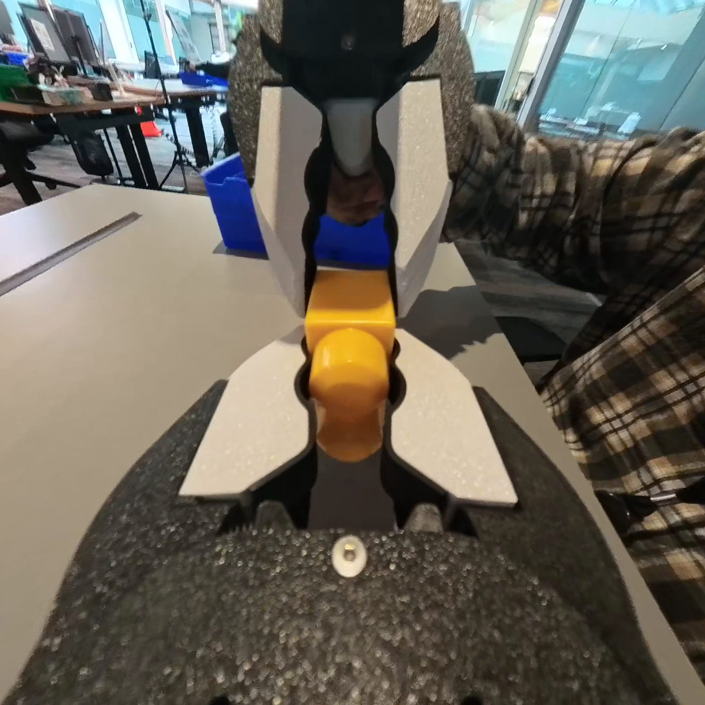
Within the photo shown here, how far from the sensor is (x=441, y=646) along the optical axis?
0.041 m

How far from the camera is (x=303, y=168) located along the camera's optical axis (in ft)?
0.384

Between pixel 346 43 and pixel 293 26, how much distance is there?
0.073 feet

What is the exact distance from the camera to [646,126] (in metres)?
2.089

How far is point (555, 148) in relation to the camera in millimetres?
299

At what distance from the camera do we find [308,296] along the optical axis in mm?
124

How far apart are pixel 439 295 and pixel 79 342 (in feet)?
1.380

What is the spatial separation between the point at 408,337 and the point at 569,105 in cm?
398.4

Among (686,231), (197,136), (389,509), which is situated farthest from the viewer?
(197,136)

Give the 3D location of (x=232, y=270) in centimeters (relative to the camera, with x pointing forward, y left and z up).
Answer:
(42.0, 17.0, 11.7)

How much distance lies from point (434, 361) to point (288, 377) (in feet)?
0.166

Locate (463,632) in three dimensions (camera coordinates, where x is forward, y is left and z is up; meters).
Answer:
(0.042, -0.016, -0.040)

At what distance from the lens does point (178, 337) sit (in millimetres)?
306

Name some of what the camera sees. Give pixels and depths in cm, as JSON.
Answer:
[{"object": "yellow mega block", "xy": [349, 301], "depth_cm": 10.8}, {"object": "grey table", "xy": [133, 324], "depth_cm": 31.3}, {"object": "blue bin", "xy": [232, 206], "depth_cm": 41.7}]

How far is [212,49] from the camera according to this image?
4645mm

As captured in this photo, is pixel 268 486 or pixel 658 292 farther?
pixel 658 292

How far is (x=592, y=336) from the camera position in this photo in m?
0.369

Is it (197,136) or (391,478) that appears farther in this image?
(197,136)
